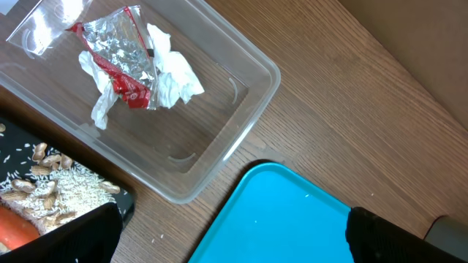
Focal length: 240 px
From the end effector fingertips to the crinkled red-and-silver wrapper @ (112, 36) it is 10.5 inches.
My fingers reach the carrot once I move 10.3 inches left, 6.3 inches down and 5.2 inches forward.
